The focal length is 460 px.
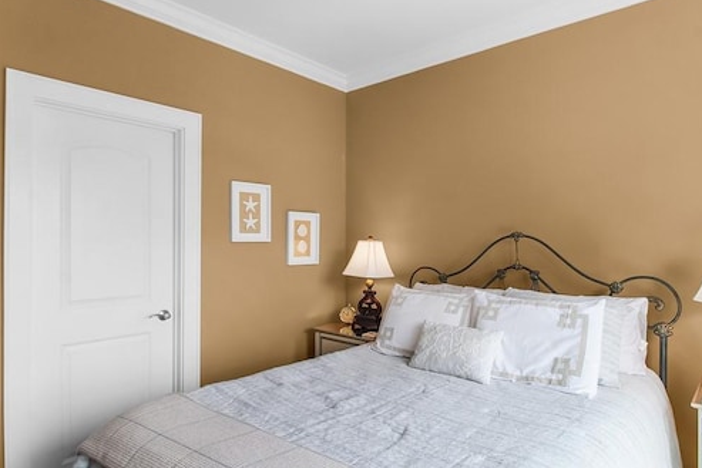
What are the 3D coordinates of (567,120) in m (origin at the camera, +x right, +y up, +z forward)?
(1.27, 0.67, 2.67)

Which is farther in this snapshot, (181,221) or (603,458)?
(181,221)

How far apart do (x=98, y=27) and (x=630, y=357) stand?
126 inches

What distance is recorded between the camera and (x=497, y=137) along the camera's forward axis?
298 cm

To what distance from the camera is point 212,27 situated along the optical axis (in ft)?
9.95

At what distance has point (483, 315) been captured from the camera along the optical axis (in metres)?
2.33

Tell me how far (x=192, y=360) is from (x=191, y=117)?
150cm

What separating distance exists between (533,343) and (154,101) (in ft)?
8.03

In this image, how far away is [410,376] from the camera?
218cm

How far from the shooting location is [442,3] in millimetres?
2703

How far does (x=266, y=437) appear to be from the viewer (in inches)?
59.5

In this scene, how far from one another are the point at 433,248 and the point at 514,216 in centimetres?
65

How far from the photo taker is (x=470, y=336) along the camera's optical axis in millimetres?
2194

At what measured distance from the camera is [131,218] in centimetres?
271

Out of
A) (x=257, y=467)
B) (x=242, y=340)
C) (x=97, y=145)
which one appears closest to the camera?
(x=257, y=467)

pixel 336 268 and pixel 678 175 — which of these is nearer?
pixel 678 175

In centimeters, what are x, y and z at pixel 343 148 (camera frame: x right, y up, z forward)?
(-5, 71, 394)

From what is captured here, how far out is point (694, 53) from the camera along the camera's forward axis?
225cm

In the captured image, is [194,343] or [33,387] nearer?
[33,387]

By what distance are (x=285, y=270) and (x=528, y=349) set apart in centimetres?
194

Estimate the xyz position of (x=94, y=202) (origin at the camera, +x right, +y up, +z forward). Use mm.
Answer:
(-1354, 162, 2568)

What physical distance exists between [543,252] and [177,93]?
241 centimetres

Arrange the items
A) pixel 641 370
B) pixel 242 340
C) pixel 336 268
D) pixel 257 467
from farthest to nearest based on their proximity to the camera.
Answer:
pixel 336 268 → pixel 242 340 → pixel 641 370 → pixel 257 467
